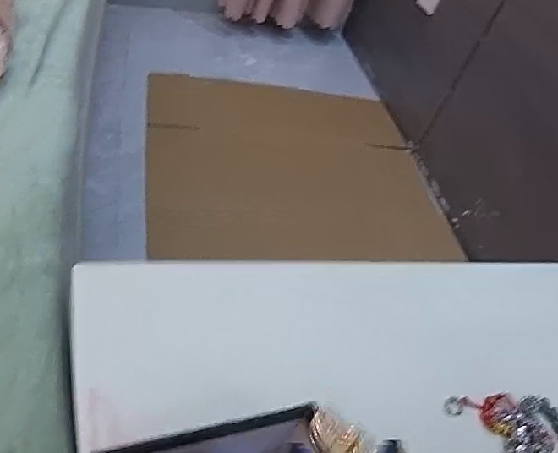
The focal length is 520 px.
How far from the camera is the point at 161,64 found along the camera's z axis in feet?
4.470

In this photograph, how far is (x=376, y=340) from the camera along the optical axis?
13.04 inches

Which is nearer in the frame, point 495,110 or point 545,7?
point 545,7

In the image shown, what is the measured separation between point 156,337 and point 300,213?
80.4 cm

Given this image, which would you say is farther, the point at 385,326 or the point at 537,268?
the point at 537,268

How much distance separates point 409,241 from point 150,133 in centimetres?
62.2

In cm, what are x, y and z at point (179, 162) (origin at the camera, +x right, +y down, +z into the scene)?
(-21.1, -14.0, 109.5)

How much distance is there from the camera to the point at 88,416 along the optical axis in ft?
0.804

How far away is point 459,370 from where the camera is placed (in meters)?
0.332

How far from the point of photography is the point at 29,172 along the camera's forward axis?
368 mm

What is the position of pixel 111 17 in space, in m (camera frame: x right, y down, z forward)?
(-0.538, -0.681, 1.509)

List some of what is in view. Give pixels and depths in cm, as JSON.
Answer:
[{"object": "white worktop", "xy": [339, 327], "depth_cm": 33.1}, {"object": "green bed", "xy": [2, 308], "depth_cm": 27.9}, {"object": "open black jewelry box", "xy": [205, 440], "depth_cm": 20.4}]

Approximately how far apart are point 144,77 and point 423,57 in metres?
0.729

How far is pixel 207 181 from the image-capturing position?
107.7 centimetres

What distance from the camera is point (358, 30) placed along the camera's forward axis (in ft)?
5.542

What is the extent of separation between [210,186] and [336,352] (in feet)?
2.590

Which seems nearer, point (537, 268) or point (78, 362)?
point (78, 362)

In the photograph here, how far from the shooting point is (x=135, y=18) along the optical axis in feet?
5.040
